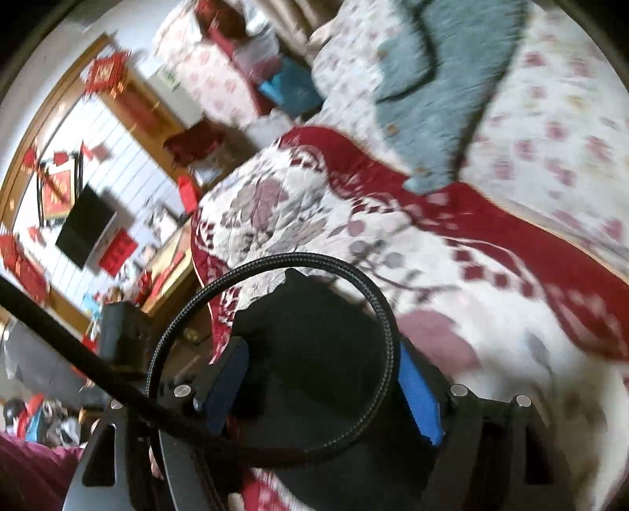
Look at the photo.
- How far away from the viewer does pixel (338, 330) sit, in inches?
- 9.1 in.
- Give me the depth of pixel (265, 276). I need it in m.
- 0.395 m.
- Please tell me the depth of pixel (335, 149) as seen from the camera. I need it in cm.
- 51.6 cm.
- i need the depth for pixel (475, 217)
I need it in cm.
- 27.1 cm.
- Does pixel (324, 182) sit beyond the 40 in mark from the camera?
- Nope.
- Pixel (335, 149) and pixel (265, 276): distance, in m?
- 0.349 m.
